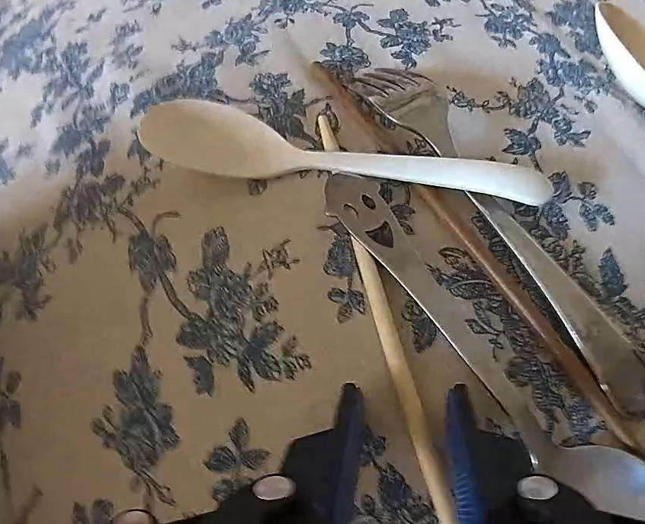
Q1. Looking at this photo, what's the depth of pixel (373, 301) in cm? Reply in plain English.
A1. The camera is 14.4 cm from pixel (373, 301).

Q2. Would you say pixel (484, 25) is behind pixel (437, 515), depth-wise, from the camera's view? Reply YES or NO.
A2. YES

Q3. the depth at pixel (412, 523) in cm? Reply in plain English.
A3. I'd say 11.1 cm.

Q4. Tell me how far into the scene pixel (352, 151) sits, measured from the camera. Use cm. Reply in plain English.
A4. Roughly 17.7 cm.

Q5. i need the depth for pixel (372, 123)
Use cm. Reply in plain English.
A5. Approximately 18.4 cm.

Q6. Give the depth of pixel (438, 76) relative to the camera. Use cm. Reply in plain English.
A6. Pixel (438, 76) sits about 19.7 cm away.

